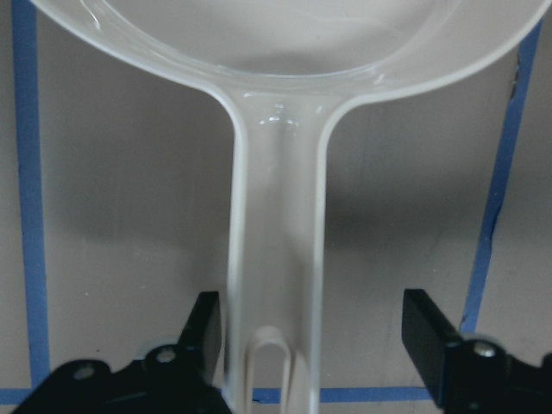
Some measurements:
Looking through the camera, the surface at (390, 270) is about 226 millimetres away.
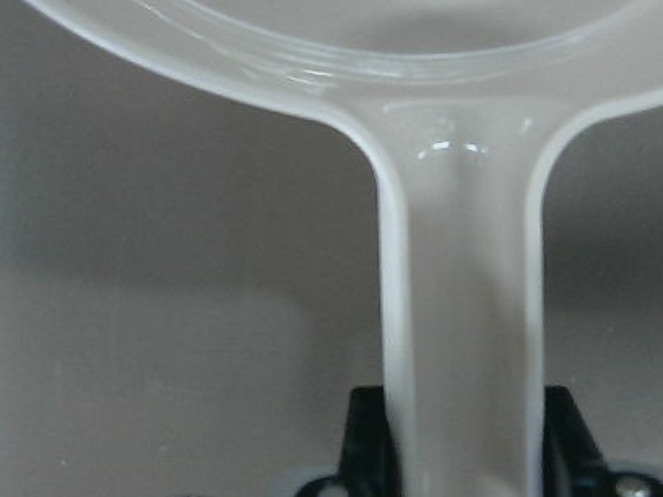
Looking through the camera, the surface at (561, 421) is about 132 millimetres away.
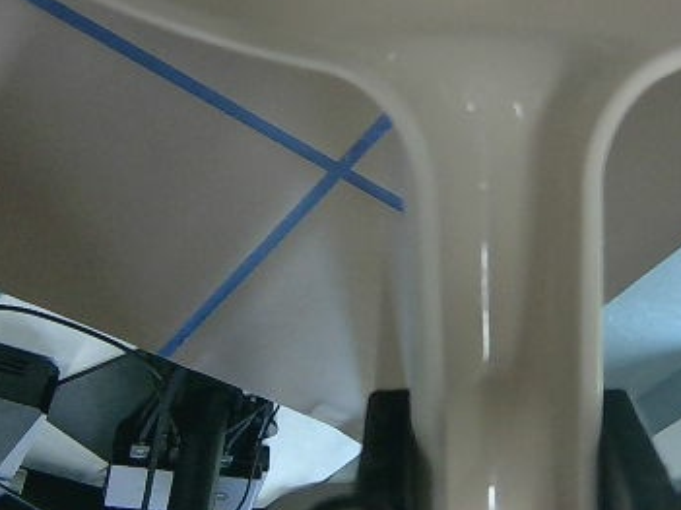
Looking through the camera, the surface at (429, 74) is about 153 millimetres away.
